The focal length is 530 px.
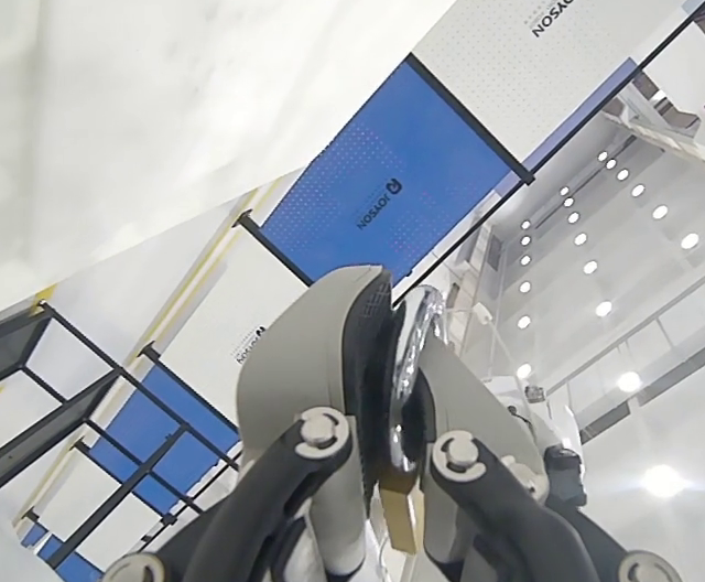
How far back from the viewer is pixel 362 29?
42.4 centimetres

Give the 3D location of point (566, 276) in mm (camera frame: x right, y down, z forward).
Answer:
(4420, -318, 10556)

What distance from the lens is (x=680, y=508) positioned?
7.092 meters

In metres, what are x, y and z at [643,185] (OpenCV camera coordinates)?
(5.895, -2.153, 10.239)

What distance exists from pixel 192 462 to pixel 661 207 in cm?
943.3

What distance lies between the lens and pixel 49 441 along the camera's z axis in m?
2.167

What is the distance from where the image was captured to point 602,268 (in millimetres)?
10049

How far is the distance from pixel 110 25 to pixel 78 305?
2.784 metres

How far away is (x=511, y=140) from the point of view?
2953 mm

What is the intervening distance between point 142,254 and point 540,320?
912.0 centimetres

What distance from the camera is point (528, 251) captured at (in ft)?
37.703

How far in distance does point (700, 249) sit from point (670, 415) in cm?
304.9

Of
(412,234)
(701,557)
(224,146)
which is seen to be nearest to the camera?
(224,146)

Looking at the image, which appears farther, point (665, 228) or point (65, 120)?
point (665, 228)

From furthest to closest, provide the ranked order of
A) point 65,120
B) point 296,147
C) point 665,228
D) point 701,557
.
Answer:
1. point 665,228
2. point 701,557
3. point 296,147
4. point 65,120

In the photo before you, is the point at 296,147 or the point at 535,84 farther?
the point at 535,84

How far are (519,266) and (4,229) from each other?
38.970 ft

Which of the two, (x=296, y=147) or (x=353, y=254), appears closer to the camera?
(x=296, y=147)

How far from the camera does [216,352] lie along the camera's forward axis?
15.209 feet

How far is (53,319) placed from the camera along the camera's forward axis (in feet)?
7.507

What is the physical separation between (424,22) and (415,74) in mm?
2617

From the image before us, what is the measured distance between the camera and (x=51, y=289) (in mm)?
2290

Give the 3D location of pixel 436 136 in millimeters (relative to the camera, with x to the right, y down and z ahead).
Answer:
(491, -898, 3084)
